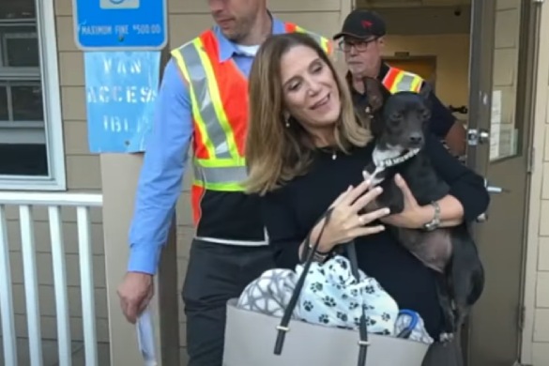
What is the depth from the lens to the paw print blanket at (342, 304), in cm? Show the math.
Edge pixels: (237, 306), (433, 339)
Actual size parallel to the image plane ≈ 39.3 cm
Apparent size = sqrt((433 - 237)^2 + (339 - 306)^2) = 199 px
Focal length ≈ 640 px
Depth = focal length * actual size / apparent size = 640 * 39.3 / 199 = 126.4 cm
